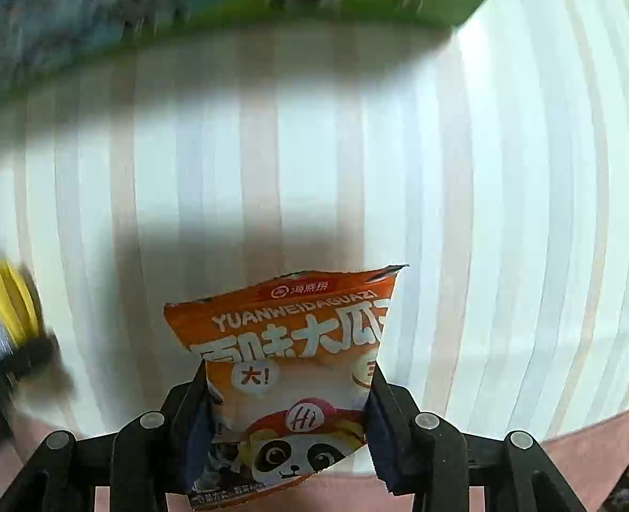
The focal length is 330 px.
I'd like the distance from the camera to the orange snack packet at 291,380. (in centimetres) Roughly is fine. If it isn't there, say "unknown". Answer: 9
